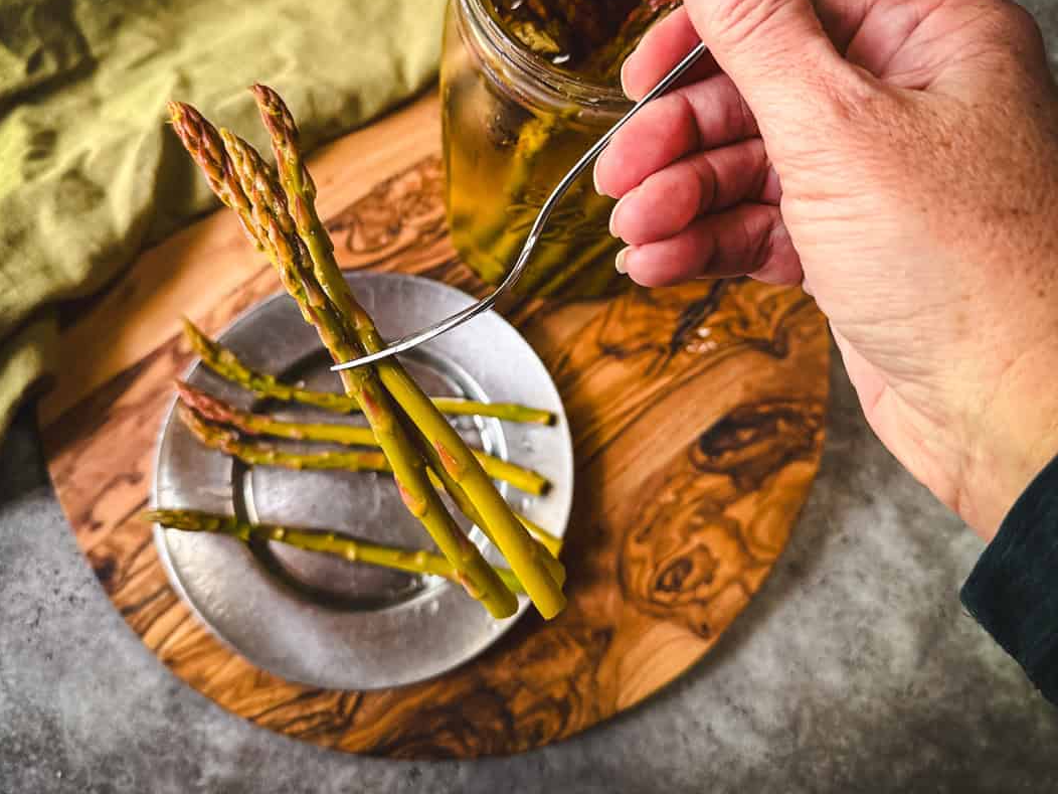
[request] Grasp planning: width of the olive wood cutting board at x=634, y=428 in m? Leave out the unit.
[reply] 0.262
[request] Can the hand, opened 0.24 m, get around the metal plate at x=368, y=505? Reply YES or NO.
[reply] YES.
[request] From the camera, how far is the olive wood cutting board at x=634, y=428 in m? Leave out the unit.
[reply] 0.503
[request] Determine the length of the asparagus spear at x=396, y=375. Use m. Leave out the unit.
[reply] 0.175
